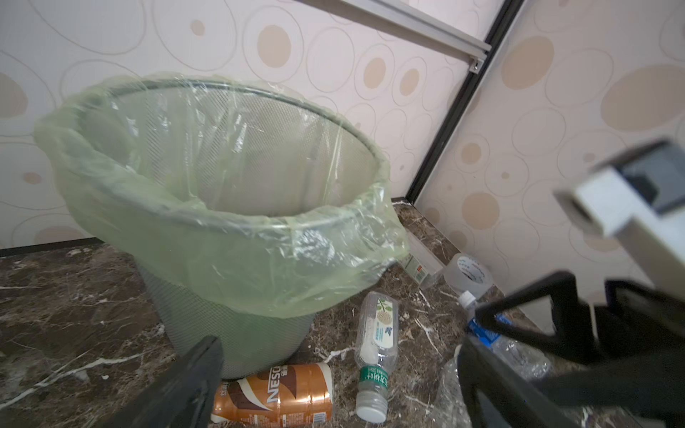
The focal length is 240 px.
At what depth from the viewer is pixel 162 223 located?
0.422 ft

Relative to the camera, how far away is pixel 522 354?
0.41 meters

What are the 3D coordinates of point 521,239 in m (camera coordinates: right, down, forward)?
(0.472, 0.061, 0.619)

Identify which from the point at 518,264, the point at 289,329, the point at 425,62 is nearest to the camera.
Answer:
the point at 289,329

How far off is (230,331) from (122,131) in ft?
0.65

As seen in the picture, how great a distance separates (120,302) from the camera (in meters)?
0.35

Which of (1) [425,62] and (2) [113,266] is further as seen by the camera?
(1) [425,62]

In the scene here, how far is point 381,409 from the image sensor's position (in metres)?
0.30

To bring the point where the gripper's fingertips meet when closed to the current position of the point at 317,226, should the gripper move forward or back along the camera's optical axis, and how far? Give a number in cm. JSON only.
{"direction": "forward", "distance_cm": 5.0}

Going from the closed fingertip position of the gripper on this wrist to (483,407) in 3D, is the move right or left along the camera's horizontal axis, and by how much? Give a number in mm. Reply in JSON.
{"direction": "right", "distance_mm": 49}

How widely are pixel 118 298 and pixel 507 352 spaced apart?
630mm

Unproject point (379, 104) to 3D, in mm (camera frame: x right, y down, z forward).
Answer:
(97, -249, 581)

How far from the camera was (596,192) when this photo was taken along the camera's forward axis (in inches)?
5.07

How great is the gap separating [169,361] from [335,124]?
36.5 cm

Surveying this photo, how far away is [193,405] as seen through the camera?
7.9 cm

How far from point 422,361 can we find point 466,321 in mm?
154

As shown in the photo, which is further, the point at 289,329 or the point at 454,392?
the point at 454,392

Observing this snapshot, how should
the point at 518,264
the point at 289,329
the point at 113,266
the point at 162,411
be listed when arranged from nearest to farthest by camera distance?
1. the point at 162,411
2. the point at 289,329
3. the point at 113,266
4. the point at 518,264

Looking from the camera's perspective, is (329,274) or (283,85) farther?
(283,85)

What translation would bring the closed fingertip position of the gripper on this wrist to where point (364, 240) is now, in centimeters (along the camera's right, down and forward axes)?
(1.7, -3.4, 6.8)

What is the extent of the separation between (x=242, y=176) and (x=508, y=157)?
0.65 metres

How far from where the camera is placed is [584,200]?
0.13 meters

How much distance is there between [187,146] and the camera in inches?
11.35

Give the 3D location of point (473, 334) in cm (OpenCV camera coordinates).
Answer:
(26.8, 22.4, 47.7)

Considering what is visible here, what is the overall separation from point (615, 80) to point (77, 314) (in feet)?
3.18

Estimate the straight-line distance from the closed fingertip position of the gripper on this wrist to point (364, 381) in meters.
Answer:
0.28

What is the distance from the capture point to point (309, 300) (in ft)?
0.55
